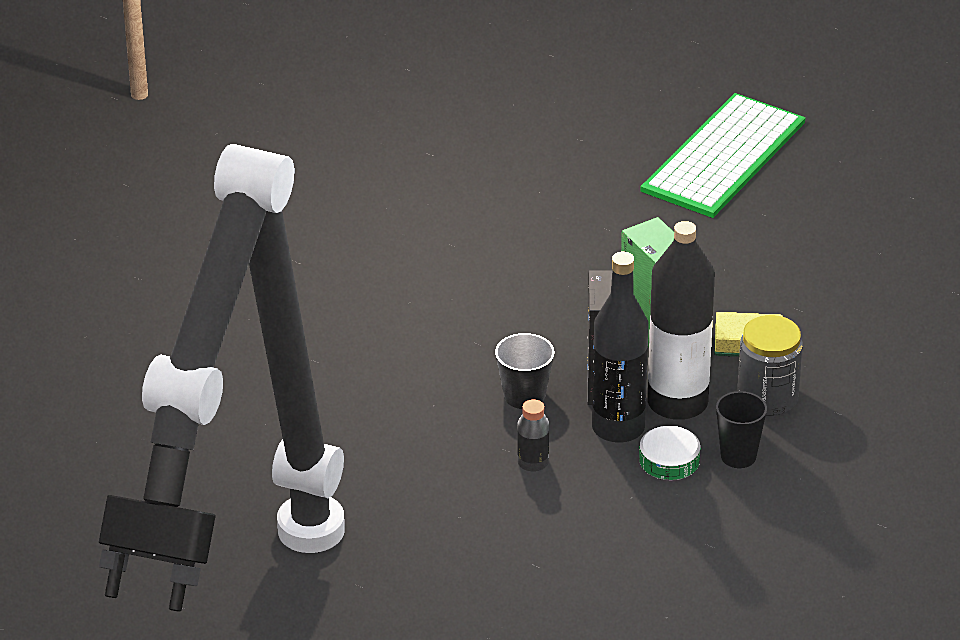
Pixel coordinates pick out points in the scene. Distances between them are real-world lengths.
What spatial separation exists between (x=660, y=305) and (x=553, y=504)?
31.6 cm

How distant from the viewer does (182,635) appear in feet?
14.06

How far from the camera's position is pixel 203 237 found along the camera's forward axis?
4964mm

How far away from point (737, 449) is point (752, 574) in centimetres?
21.7

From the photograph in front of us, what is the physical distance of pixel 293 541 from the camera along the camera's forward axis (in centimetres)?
439.7

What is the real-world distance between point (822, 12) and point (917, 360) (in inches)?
36.44

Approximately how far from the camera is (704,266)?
176.57 inches

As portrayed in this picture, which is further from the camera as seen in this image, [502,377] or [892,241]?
[892,241]

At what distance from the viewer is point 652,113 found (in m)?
5.22

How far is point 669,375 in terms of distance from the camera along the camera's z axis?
4.58m

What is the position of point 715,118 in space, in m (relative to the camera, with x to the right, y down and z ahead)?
(0.378, -0.323, 5.178)

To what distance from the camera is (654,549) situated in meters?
4.41

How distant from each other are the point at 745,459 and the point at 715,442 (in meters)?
0.07

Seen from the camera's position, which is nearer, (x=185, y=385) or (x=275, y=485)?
(x=185, y=385)

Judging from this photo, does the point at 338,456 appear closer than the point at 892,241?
Yes

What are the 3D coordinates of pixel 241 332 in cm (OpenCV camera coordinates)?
(-35.3, 1.9, 478.3)

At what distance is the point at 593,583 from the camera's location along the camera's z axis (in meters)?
4.36
